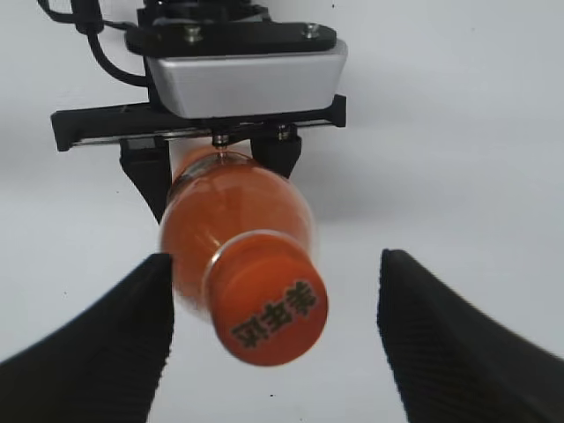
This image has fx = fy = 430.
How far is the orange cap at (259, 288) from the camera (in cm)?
10.8
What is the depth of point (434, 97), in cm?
36.1
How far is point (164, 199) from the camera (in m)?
0.25
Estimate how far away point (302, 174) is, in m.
0.35
